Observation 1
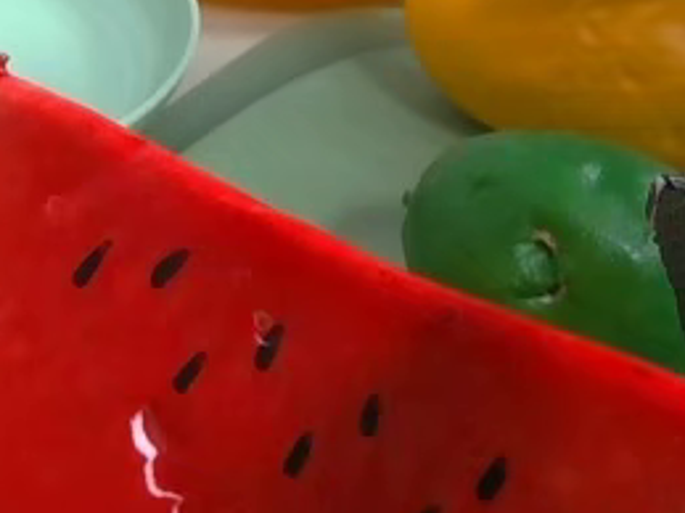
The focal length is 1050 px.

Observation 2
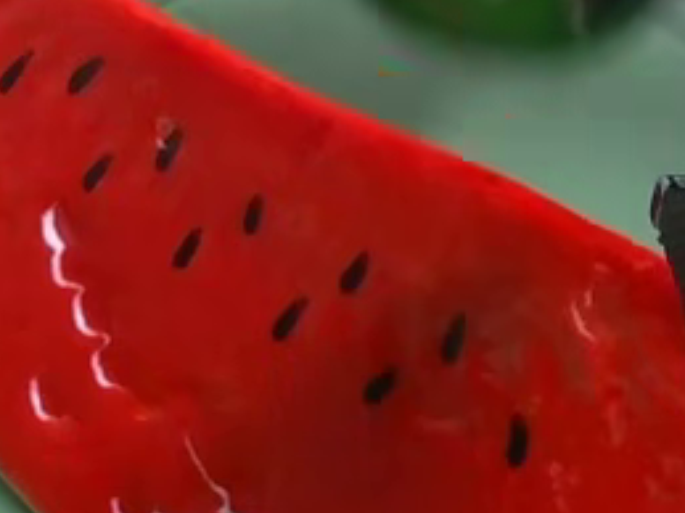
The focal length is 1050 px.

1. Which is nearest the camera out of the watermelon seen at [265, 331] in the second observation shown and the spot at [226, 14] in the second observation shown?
Closer: the watermelon seen at [265, 331] in the second observation shown
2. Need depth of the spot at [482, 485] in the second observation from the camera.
Its depth is about 13.0 centimetres.
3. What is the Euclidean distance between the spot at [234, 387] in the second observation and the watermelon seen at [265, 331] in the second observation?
Estimated: 0.9 centimetres.
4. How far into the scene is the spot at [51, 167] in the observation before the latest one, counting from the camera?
Approximately 14.2 centimetres.
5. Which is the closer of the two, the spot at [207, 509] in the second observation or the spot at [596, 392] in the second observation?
That's the spot at [596, 392] in the second observation.
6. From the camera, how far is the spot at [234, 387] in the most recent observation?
I'd estimate 13.9 centimetres.
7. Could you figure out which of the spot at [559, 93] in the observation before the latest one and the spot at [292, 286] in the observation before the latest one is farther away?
The spot at [559, 93] in the observation before the latest one, by depth.
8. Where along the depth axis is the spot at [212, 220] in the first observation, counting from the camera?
Estimated at 13.4 centimetres.
